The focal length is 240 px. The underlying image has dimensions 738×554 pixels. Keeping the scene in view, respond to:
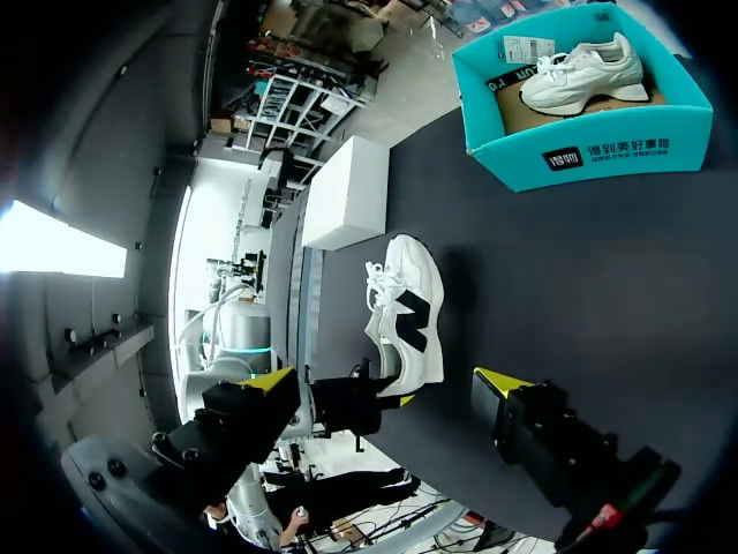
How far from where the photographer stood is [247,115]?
2705 millimetres

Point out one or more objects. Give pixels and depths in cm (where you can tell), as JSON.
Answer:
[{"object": "shoebox", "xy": [600, 149]}, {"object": "white box", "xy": [346, 191], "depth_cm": 62.6}]

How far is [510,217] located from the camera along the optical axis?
1.293ft

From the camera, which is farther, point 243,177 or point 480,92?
point 243,177

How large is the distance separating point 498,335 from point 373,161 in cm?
60.1

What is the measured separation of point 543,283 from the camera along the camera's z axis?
0.338 m

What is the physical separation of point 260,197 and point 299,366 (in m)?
3.991

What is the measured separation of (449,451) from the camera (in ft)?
1.440

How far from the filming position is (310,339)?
3.862 feet

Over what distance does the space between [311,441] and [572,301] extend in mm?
4345

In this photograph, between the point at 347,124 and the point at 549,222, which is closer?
the point at 549,222

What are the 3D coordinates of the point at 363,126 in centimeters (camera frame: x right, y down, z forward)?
(-29.2, -205.3, 266.5)

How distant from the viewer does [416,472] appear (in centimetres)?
50.1

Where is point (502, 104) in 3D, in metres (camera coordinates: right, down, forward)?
(0.257, -0.398, 0.380)

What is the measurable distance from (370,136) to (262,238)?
2602 millimetres

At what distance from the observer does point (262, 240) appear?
386.0 centimetres

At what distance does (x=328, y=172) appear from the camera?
78.1 centimetres

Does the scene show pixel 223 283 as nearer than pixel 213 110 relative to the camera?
Yes
